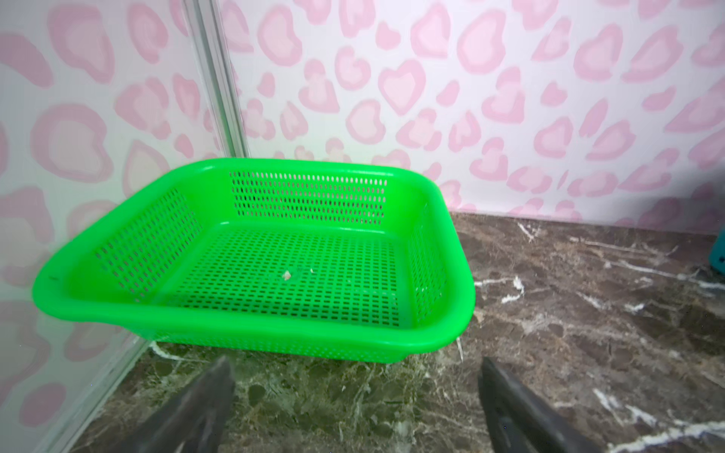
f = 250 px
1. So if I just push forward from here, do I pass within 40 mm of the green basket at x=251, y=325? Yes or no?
No
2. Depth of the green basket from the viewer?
180 mm
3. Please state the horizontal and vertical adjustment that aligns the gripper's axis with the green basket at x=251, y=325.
Left 70 mm, down 52 mm
